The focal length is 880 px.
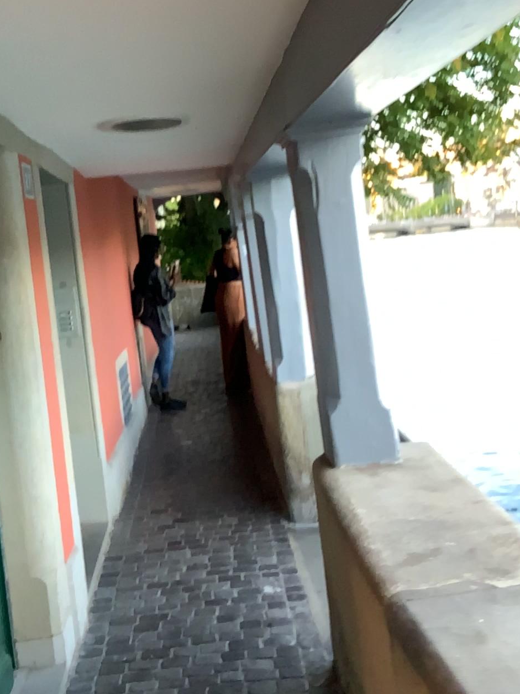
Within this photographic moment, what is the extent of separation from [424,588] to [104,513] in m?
3.26

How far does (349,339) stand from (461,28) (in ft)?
4.75

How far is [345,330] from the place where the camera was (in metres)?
2.93

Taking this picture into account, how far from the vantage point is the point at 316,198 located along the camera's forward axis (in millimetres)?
2899

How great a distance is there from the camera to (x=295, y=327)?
4607 mm

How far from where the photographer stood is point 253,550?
4425 millimetres

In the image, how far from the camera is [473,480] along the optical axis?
263 centimetres

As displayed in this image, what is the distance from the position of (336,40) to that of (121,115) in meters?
1.68

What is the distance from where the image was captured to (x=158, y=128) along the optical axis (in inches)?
147

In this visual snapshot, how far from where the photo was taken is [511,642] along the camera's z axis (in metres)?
1.63

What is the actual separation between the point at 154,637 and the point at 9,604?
0.62 meters

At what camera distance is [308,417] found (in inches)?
185

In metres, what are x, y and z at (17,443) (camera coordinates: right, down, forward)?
(-0.89, 0.35, 3.24)

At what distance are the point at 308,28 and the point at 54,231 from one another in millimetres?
2389

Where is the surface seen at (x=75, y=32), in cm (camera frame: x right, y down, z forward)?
(-46, -79, 216)

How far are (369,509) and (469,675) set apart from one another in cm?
98

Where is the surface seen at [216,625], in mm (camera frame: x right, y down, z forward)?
(-175, 1104, 3614)

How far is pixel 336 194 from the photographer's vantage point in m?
2.87
